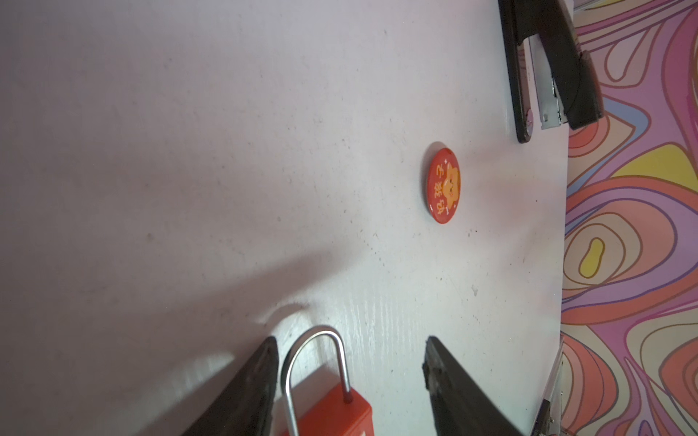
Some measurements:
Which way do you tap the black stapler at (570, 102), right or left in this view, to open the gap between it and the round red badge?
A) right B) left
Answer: A
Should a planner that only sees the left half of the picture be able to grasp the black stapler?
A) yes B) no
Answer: B
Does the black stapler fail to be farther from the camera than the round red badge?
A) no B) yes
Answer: A
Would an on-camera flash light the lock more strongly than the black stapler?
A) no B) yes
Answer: B
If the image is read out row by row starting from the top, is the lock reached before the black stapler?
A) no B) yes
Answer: A
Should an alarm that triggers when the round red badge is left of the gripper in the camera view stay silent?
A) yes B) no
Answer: A
